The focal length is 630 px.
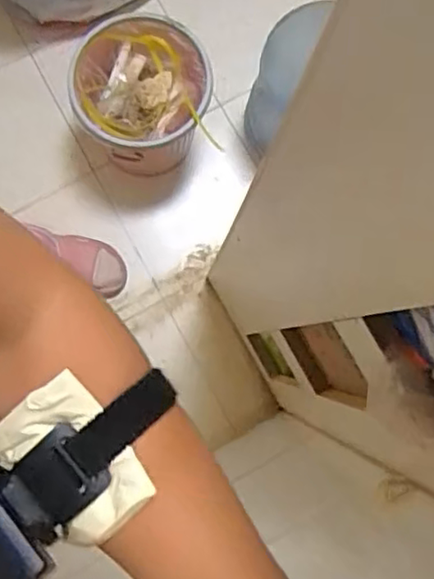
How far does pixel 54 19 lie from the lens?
1216 mm

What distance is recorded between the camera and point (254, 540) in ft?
1.070

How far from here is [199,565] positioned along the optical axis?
0.310 metres

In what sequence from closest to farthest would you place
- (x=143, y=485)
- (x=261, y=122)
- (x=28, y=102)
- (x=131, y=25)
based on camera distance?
(x=143, y=485), (x=131, y=25), (x=261, y=122), (x=28, y=102)

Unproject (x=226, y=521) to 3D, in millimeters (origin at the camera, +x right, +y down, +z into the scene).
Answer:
(4, 112, 324)

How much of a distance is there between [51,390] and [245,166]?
1.060 metres

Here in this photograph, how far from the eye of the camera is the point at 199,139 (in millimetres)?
1282

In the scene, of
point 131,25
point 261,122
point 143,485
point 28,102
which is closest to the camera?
point 143,485

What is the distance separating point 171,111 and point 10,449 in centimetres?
86.4

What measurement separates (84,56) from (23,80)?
0.827ft

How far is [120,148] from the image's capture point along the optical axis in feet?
3.469

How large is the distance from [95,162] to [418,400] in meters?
0.996

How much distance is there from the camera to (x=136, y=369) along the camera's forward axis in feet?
1.051

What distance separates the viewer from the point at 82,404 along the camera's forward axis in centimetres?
28.8

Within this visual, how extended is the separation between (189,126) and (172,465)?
781 mm

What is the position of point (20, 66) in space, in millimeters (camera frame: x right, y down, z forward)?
(-402, -456, 1235)

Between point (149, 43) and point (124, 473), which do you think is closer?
point (124, 473)

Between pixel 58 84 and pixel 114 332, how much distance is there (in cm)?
106.9

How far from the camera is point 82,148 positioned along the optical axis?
4.217 ft

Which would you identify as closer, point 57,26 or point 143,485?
point 143,485

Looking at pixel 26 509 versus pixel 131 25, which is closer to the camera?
pixel 26 509

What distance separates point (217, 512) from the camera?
1.061 ft

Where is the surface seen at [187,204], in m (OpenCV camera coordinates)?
(-0.066, -0.189, 1.389)
